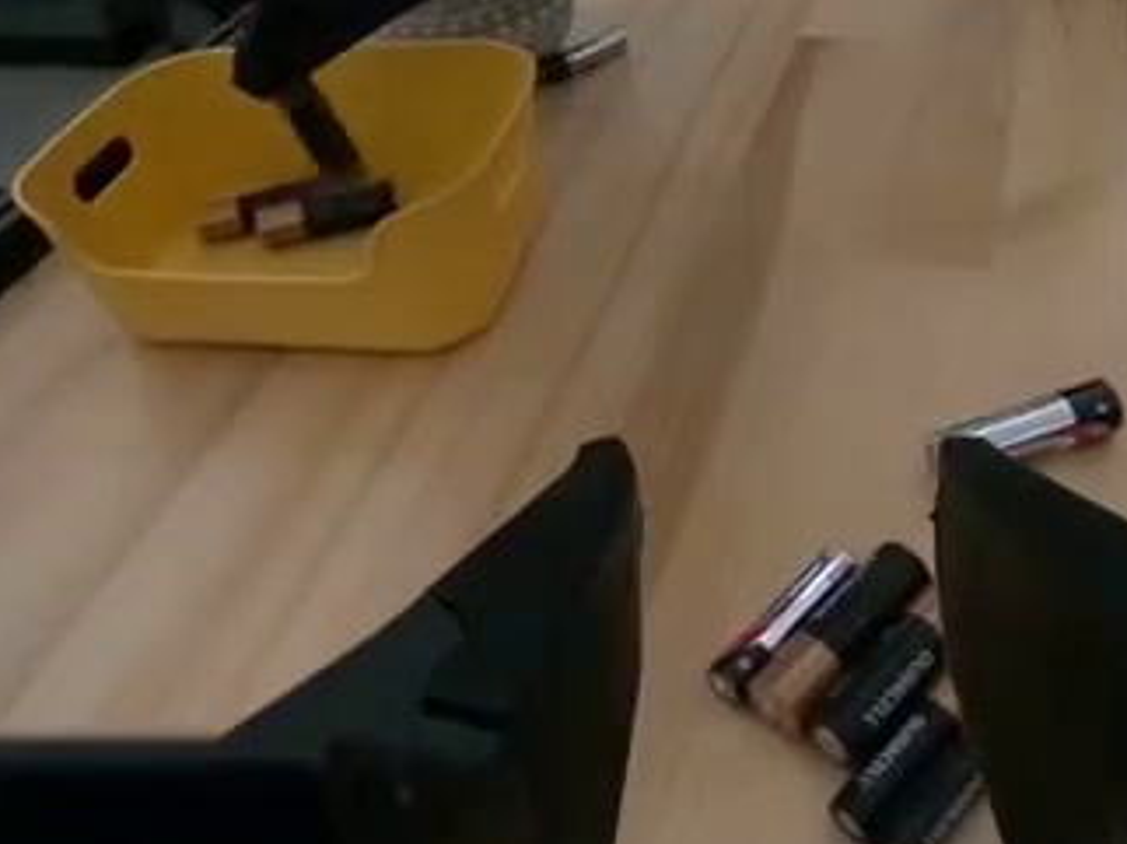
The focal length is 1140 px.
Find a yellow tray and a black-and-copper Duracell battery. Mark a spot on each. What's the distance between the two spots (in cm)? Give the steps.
Yellow tray: pixel (176, 145), depth ≈ 40.8 cm
Black-and-copper Duracell battery: pixel (743, 660), depth ≈ 24.3 cm
Gap in the image plane ≈ 23.4 cm
Depth gap = 40.8 − 24.3 = 16.5 cm
Total distance = √(gap in the image plane² + depth gap²) = √(23.4² + 16.5²) = 28.6 cm
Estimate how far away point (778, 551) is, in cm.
27.5
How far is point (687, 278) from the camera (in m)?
0.36
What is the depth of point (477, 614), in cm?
7.1
